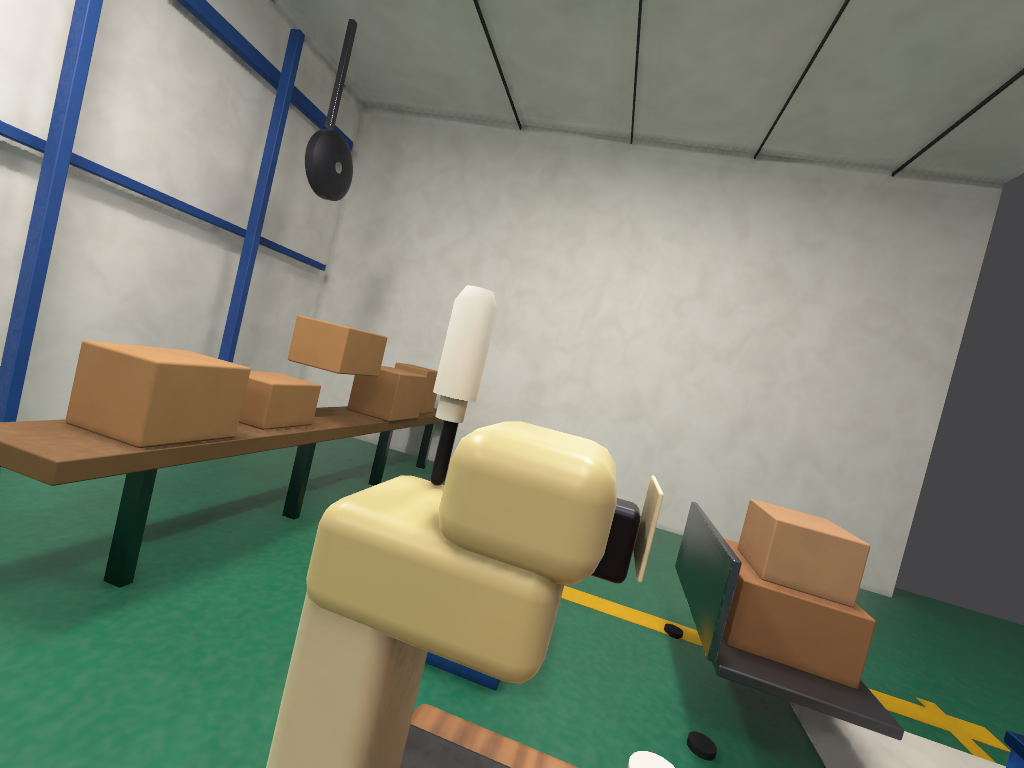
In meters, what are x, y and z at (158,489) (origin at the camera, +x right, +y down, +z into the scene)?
(-2.496, 0.745, 3.294)

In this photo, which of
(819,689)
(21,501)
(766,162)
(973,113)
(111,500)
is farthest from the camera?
(766,162)

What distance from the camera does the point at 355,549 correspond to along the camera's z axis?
458 mm

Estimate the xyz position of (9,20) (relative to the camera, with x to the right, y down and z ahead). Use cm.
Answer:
(-319.9, -231.4, 297.0)

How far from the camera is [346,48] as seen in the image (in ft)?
14.12

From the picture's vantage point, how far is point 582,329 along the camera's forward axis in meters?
5.70

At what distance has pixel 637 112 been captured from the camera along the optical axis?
16.692 feet

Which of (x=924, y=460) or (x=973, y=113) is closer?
(x=973, y=113)

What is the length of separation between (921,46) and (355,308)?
6.12 m

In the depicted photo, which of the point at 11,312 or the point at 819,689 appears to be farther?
the point at 11,312

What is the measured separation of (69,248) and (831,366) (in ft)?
23.30

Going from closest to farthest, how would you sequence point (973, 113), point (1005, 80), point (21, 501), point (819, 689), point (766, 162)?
point (819, 689)
point (21, 501)
point (1005, 80)
point (973, 113)
point (766, 162)

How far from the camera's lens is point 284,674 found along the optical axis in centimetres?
188.1

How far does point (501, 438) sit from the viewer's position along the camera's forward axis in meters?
0.45

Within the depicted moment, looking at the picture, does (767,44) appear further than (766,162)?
No

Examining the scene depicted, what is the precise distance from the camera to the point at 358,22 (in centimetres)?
471.3

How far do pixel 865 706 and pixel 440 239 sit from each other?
581.4cm

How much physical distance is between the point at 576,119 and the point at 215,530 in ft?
17.92

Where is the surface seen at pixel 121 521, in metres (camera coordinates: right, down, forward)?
(-1.814, 0.639, 2.167)

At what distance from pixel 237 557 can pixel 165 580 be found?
391 mm

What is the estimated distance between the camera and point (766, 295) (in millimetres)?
5264

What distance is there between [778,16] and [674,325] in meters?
2.86

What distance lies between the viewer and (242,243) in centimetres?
506.0
